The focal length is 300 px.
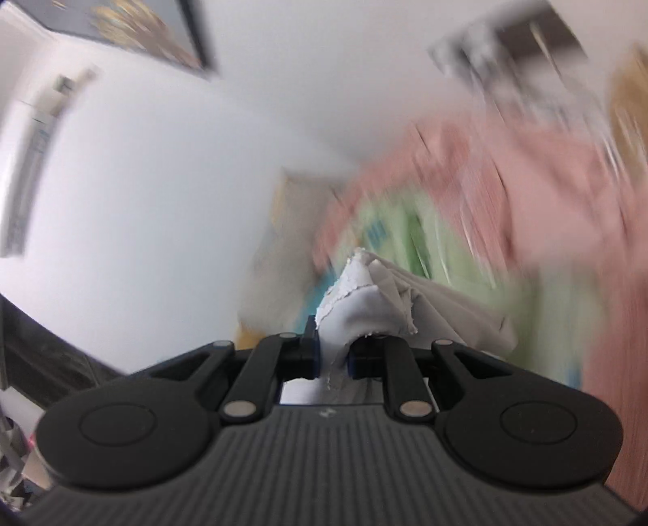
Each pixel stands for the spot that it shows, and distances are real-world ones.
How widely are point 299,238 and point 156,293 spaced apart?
0.770 m

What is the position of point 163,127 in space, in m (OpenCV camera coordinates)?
(-0.760, -0.573, 1.148)

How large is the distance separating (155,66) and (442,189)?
136.8 cm

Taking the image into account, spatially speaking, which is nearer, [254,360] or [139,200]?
[254,360]

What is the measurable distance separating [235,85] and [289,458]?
3.892ft

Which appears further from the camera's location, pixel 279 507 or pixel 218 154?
pixel 218 154

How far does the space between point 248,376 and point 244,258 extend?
133.4 cm

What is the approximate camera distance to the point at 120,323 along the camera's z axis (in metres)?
1.263

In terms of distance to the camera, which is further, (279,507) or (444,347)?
(444,347)

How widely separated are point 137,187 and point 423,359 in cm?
146.2

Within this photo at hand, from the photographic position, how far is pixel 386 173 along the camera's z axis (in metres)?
0.599

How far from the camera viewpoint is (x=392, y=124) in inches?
30.76

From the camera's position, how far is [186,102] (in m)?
1.149

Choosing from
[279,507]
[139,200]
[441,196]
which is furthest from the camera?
[139,200]

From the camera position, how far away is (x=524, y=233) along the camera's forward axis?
231mm

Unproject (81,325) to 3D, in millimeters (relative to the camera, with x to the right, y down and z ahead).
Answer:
(-1366, 402, 1206)

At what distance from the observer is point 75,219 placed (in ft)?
3.641

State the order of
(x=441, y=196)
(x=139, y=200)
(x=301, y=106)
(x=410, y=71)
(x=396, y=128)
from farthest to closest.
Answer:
(x=139, y=200) → (x=301, y=106) → (x=396, y=128) → (x=410, y=71) → (x=441, y=196)

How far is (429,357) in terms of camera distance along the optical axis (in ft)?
0.281

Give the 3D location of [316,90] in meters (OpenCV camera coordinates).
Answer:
(-0.037, -0.467, 0.780)

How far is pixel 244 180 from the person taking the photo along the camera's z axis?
1284 mm

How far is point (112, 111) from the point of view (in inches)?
41.76

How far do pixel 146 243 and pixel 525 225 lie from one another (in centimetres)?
144.3
